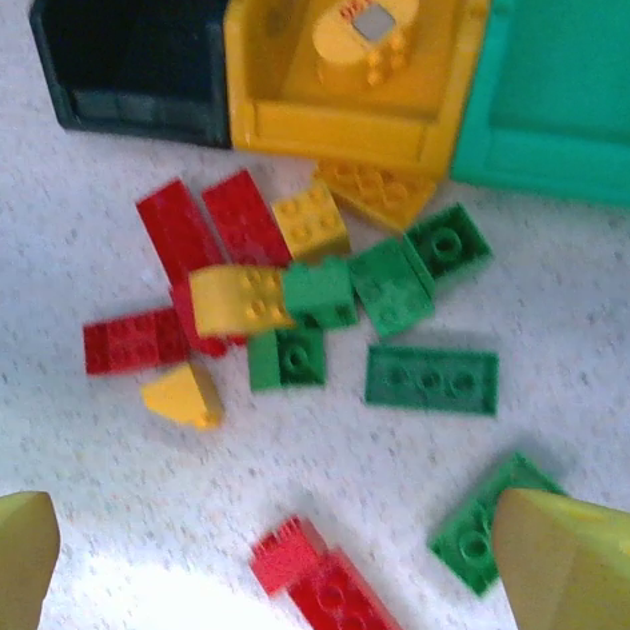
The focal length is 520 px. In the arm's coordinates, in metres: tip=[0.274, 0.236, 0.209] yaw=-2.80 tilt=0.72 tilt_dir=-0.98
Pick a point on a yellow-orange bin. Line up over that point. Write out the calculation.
Yellow-orange bin: at (331, 132)
Spot straight below the gripper: (353, 470)
Offset right in the image ≈ 0.001 m
Offset up in the image ≈ 0.176 m
Image right, in the arm's axes = (cos(yaw), sin(yaw)) = (cos(-2.80), sin(-2.80)) = (-0.942, -0.335)
Image up, in the arm's axes = (-sin(yaw), cos(yaw)) = (0.335, -0.942)
Move = offset right · image right + offset up · image up = 0.001 · (-0.942, -0.335) + 0.176 · (0.335, -0.942) = (0.058, -0.166) m
Goal = tip + move = (0.274, 0.236) + (0.058, -0.166) = (0.332, 0.070) m
Length of the move = √(0.058² + (-0.166)²) = 0.176 m
Lined up before the move (within 0.02 m)? 0.176 ≥ 0.02, so no
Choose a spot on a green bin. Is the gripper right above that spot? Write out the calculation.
Green bin: at (585, 164)
Spot straight below the gripper: (353, 470)
Offset right in the image ≈ 0.120 m
Offset up in the image ≈ 0.141 m
Image right, in the arm's axes = (cos(yaw), sin(yaw)) = (cos(-2.80), sin(-2.80)) = (-0.942, -0.335)
Image up, in the arm's axes = (-sin(yaw), cos(yaw)) = (0.335, -0.942)
Move = offset right · image right + offset up · image up = 0.120 · (-0.942, -0.335) + 0.141 · (0.335, -0.942) = (-0.066, -0.173) m
Goal = tip + move = (0.274, 0.236) + (-0.066, -0.173) = (0.208, 0.063) m
Length of the move = √((-0.066)² + (-0.173)²) = 0.185 m
Lined up (within 0.02 m)? 0.185 ≥ 0.02, so no
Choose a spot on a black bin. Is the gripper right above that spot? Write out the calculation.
Black bin: at (124, 108)
Spot straight below the gripper: (353, 470)
Offset right in the image ≈ -0.122 m
Offset up in the image ≈ 0.212 m
Image right, in the arm's axes = (cos(yaw), sin(yaw)) = (cos(-2.80), sin(-2.80)) = (-0.942, -0.335)
Image up, in the arm's axes = (-sin(yaw), cos(yaw)) = (0.335, -0.942)
Move = offset right · image right + offset up · image up = -0.122 · (-0.942, -0.335) + 0.212 · (0.335, -0.942) = (0.186, -0.159) m
Goal = tip + move = (0.274, 0.236) + (0.186, -0.159) = (0.460, 0.077) m
Length of the move = √(0.186² + (-0.159)²) = 0.245 m
Lined up (within 0.02 m)? 0.245 ≥ 0.02, so no
